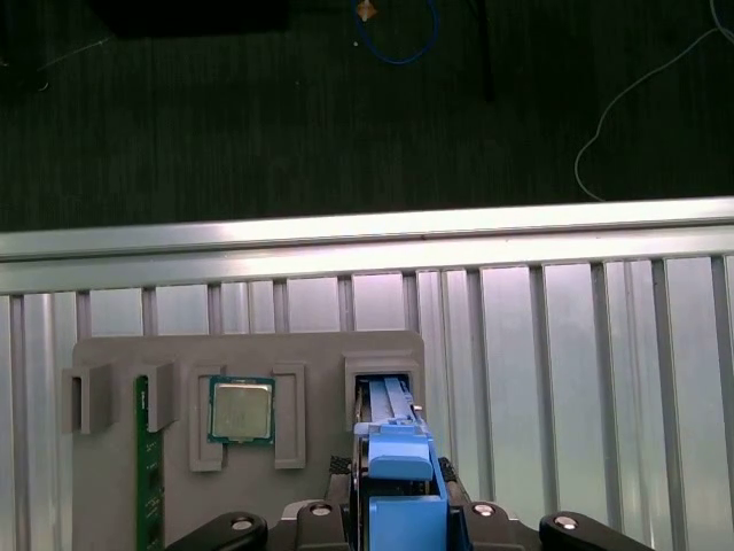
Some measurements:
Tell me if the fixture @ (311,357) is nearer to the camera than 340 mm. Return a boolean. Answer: True
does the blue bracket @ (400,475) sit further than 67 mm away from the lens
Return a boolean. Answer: True
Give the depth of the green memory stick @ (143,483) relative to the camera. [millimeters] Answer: 243
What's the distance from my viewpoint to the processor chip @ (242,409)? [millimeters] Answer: 253
